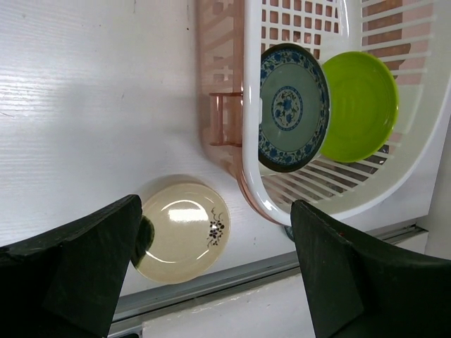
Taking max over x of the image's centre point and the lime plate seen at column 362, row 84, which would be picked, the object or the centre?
the object

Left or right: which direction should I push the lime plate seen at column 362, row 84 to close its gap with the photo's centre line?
left

